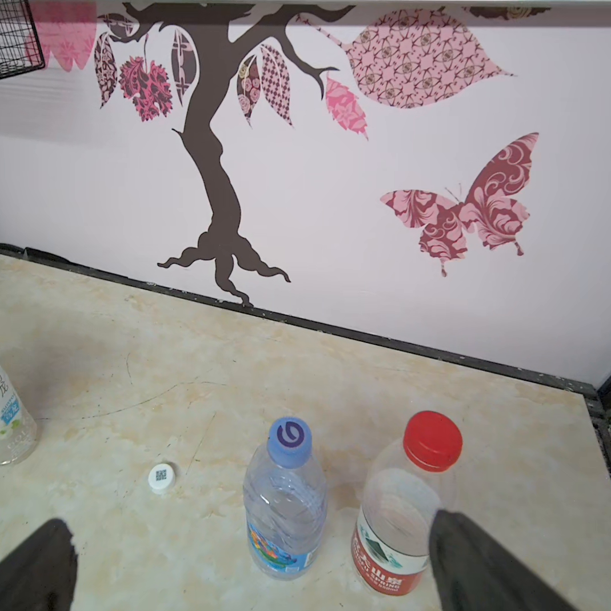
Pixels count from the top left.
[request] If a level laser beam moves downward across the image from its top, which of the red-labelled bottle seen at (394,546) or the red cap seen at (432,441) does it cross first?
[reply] the red cap
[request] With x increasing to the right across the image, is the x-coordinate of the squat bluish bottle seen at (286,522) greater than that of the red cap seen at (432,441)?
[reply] no
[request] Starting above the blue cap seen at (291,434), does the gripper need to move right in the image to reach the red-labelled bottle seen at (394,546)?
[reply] yes
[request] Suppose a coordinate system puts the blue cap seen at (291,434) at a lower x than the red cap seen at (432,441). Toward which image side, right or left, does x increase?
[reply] right
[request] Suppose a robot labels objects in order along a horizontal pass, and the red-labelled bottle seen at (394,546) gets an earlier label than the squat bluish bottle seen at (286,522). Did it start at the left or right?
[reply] right
